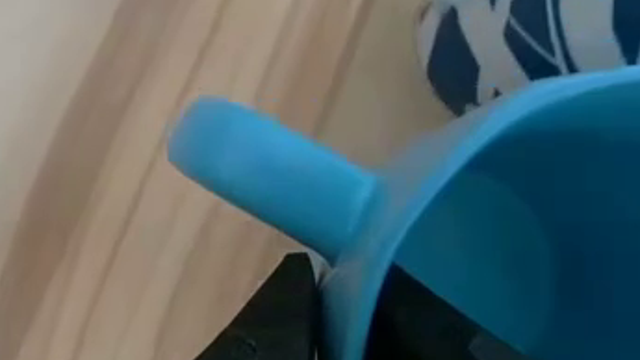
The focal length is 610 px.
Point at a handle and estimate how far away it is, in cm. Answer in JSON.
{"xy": [269, 179], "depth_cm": 10.1}
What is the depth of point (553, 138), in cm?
12.1
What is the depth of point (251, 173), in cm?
10.2
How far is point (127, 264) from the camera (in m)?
0.316
